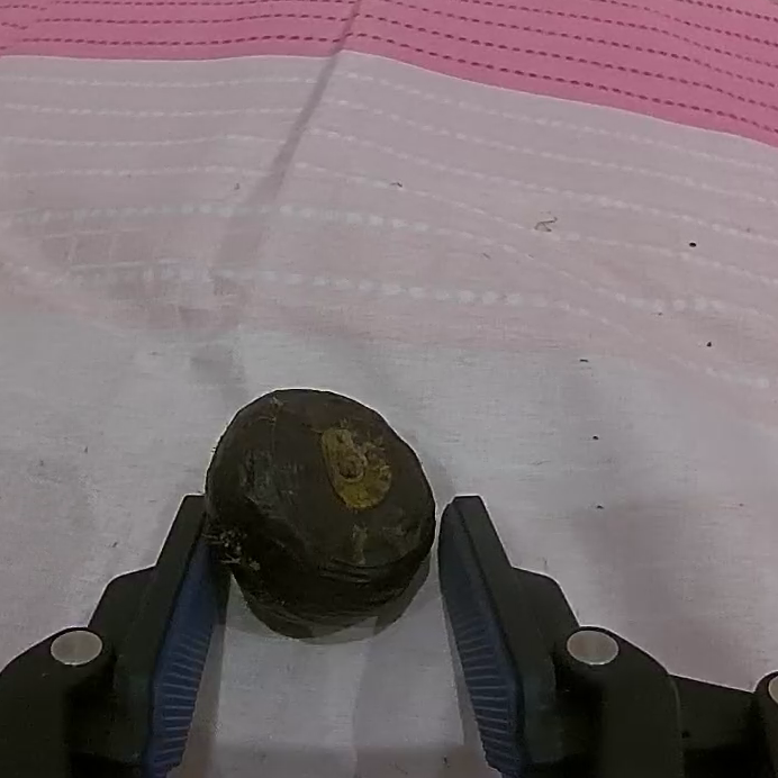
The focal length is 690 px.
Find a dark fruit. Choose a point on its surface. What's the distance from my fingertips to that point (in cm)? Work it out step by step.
Where the fingertips would meet: pixel (330, 529), depth ≈ 12.9 cm
Dark fruit: pixel (319, 513), depth ≈ 10.1 cm
Forward = object depth − fingertip depth = 10.1 − 12.9 = -2.8 cm
Right of the fingertips ≈ -0.2 cm
Down from the fingertips ≈ -1.0 cm
Total distance = √(forward² + right² + down²) = √((-2.8)² + (-0.2)² + (-1.0)²) = 3.0 cm
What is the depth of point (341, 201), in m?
0.183
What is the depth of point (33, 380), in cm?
14.9
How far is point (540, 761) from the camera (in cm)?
6.4
